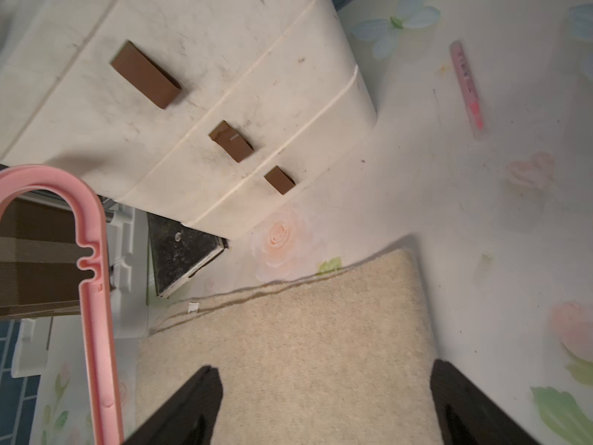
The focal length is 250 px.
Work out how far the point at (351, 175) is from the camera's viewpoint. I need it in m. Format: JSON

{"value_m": 0.320}

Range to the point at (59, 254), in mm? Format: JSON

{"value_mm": 405}

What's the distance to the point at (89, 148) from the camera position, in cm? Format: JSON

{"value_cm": 22.3}

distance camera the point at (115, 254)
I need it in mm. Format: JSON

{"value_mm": 481}

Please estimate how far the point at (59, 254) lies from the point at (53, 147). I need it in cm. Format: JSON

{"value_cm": 27.1}

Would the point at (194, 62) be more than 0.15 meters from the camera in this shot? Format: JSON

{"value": true}

